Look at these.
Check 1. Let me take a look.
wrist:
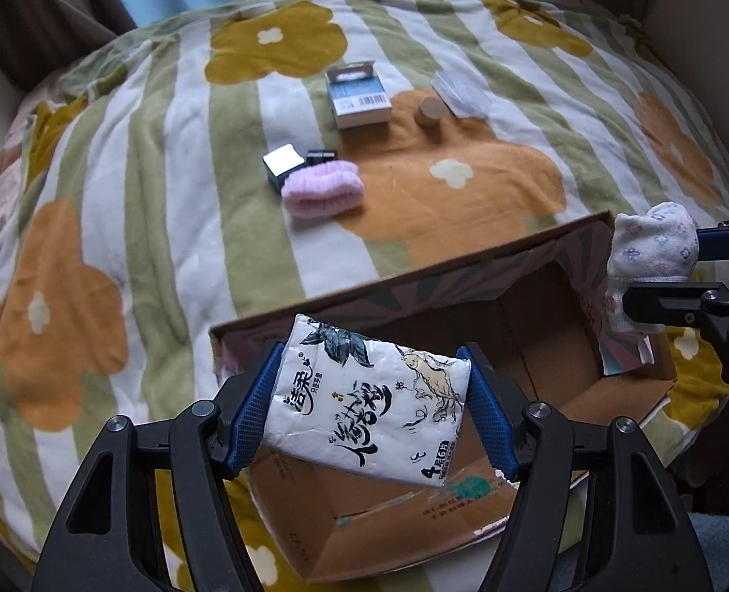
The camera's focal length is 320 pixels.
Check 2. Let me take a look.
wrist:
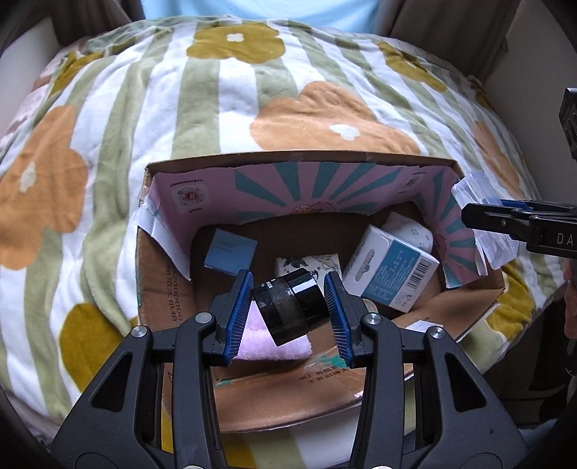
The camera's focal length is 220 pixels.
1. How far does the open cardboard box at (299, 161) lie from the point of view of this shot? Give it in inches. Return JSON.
{"answer_in": 6.4}
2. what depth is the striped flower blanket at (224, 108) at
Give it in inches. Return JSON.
{"answer_in": 12.9}
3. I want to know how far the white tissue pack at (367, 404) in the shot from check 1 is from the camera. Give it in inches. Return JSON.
{"answer_in": 3.6}
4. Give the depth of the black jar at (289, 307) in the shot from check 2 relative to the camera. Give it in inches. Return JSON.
{"answer_in": 3.9}
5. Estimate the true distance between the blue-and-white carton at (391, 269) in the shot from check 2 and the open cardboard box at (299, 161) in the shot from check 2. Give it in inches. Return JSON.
{"answer_in": 5.2}
